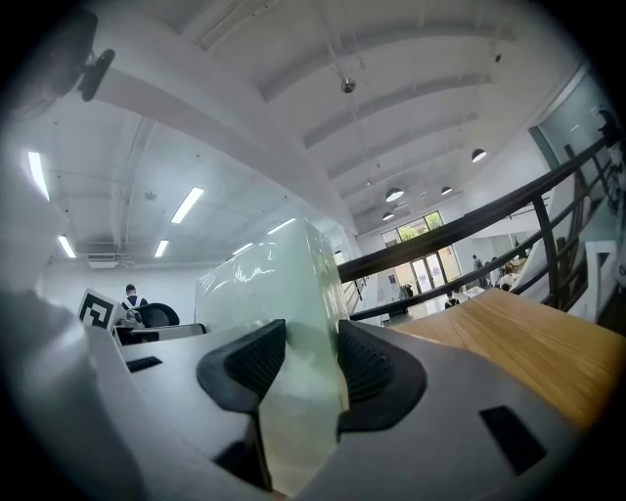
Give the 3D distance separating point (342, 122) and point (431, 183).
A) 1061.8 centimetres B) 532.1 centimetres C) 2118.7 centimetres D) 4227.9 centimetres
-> B)
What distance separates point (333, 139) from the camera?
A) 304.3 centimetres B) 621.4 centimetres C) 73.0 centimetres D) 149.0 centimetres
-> A)
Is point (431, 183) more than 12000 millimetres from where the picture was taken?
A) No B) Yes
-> A)
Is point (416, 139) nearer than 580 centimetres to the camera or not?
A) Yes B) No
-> A)
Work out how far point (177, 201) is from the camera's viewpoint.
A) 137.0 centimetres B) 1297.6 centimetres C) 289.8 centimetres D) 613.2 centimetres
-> C)
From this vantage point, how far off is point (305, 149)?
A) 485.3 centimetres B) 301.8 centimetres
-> B)
